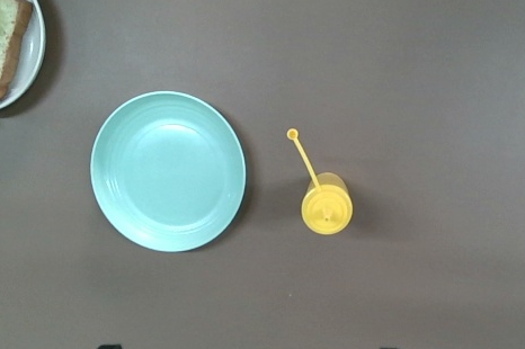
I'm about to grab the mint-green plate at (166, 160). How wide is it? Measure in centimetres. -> 19.8
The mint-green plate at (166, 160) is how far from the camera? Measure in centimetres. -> 55.8
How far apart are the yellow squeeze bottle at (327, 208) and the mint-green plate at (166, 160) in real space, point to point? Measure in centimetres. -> 25.6
